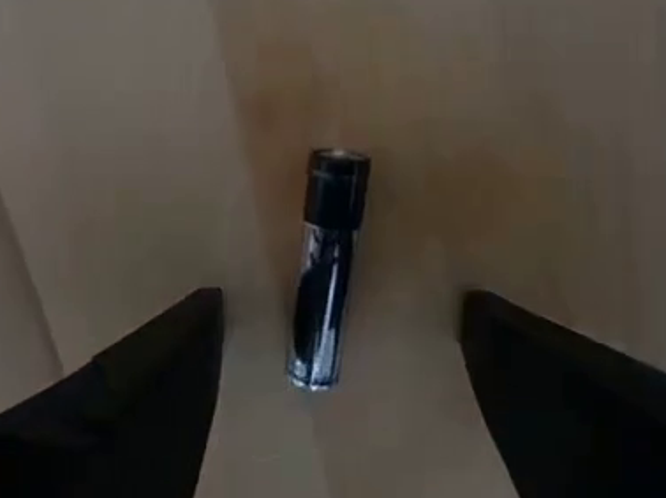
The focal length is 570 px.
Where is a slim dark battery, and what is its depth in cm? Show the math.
Pixel: (326, 266)
Edge pixels: (310, 390), (340, 150)
Size in pixels = sqrt((340 - 310)**2 + (390 - 150)**2) = 242 px
True size ~ 4.6 cm
Distance = focal length * true size / size in pixels = 570 * 4.6 / 242 = 10.8 cm
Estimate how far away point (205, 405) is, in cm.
9.1
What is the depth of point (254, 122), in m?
0.100
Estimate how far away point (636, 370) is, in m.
0.071
